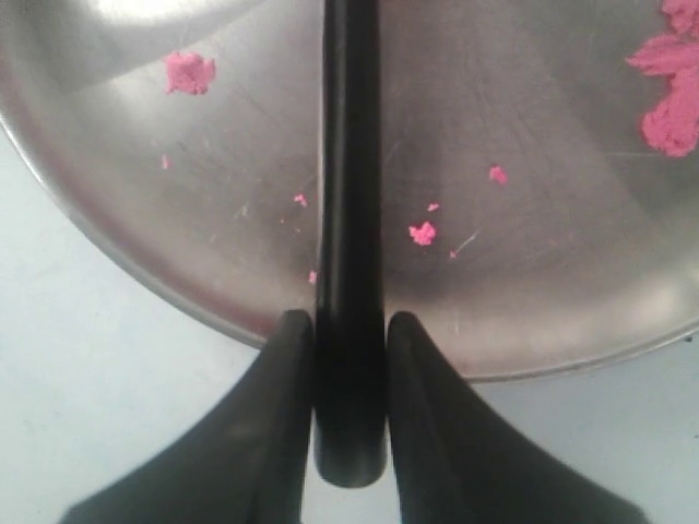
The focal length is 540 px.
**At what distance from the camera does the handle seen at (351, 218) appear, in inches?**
Approx. 5 in.

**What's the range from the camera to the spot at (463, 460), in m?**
Approx. 0.07 m.

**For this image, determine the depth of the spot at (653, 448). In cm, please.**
Approx. 16 cm.

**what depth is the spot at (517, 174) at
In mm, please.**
Approx. 138 mm.

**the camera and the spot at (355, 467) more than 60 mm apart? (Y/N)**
Y.

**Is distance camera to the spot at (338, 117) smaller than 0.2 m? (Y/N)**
Y.

